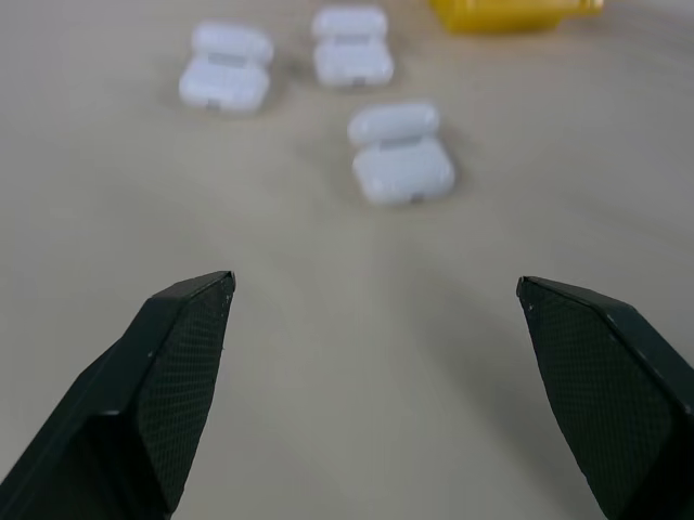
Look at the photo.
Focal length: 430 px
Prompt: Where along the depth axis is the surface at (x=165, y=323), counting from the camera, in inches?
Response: Roughly 2.7 in.

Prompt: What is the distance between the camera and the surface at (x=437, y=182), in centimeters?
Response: The camera is 21.8 cm from the surface at (x=437, y=182).

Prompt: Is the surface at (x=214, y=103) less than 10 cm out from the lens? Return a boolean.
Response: false

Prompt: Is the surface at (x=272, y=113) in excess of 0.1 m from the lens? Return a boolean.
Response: true

